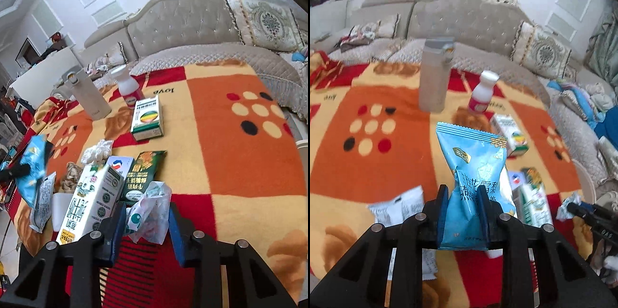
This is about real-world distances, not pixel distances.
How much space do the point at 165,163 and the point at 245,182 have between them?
113mm

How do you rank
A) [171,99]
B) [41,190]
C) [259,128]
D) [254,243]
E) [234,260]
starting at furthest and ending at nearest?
[171,99] → [41,190] → [259,128] → [254,243] → [234,260]

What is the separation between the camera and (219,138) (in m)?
0.21

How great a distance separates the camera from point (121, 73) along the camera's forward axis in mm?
294

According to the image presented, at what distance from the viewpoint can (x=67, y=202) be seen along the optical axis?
0.18 meters

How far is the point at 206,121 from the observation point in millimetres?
241

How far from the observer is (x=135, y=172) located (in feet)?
0.63

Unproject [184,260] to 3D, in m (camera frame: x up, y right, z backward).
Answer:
(-0.052, 0.016, -0.059)

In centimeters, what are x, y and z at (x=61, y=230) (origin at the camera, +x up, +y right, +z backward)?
(-8.5, -10.4, -12.9)

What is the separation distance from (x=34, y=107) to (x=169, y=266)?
1973 mm

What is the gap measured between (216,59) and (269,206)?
985 millimetres

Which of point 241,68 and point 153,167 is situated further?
point 241,68

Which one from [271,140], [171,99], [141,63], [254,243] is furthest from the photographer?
[141,63]

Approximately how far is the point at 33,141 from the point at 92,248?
235 mm

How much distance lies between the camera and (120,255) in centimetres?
14.5

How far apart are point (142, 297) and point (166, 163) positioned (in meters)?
0.18

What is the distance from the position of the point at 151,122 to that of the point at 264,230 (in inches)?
8.69

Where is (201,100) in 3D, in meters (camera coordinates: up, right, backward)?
(0.111, 0.098, -0.284)

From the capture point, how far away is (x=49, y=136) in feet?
1.76

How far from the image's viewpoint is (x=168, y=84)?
38.9 centimetres

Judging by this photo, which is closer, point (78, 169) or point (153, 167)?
point (153, 167)

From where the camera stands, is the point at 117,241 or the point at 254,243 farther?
the point at 254,243

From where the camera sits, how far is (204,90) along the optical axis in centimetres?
30.8
